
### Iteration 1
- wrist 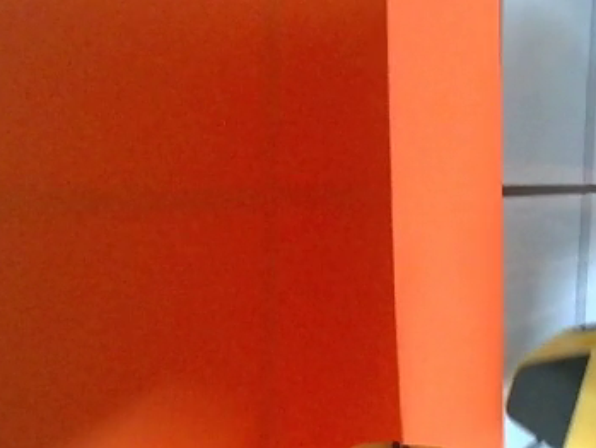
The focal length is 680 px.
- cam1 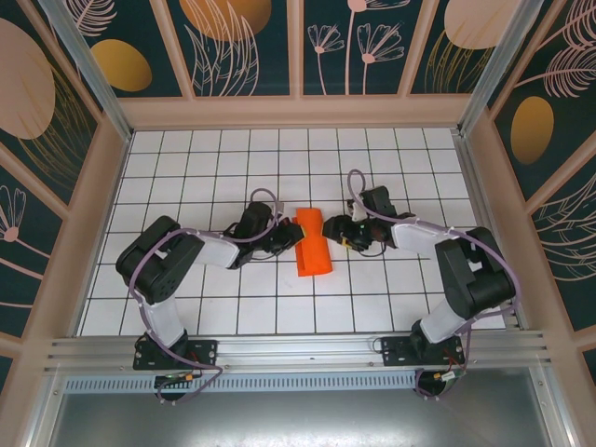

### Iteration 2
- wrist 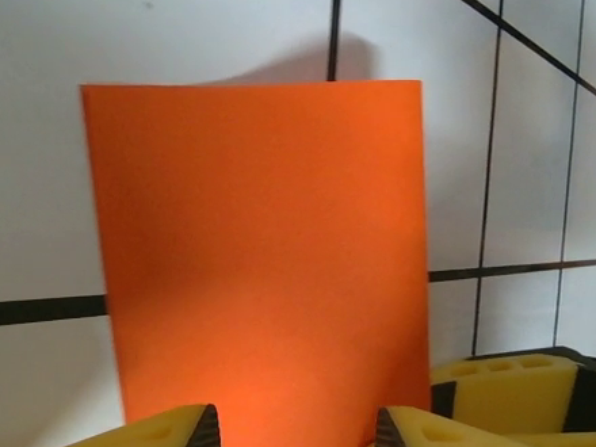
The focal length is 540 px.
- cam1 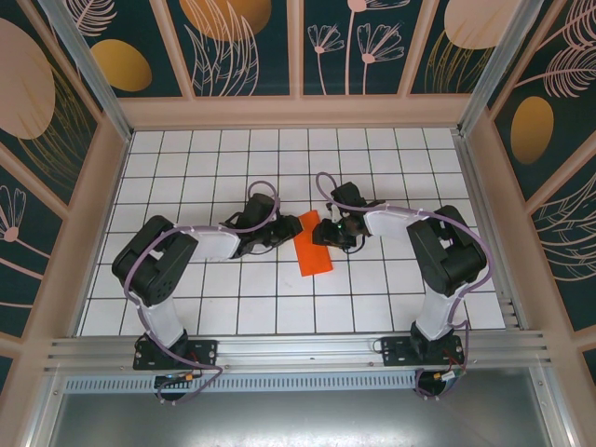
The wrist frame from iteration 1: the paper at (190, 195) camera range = 117 millimetres.
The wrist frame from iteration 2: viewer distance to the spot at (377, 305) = 143 millimetres.
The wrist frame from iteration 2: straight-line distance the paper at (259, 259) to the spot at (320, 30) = 62 millimetres.
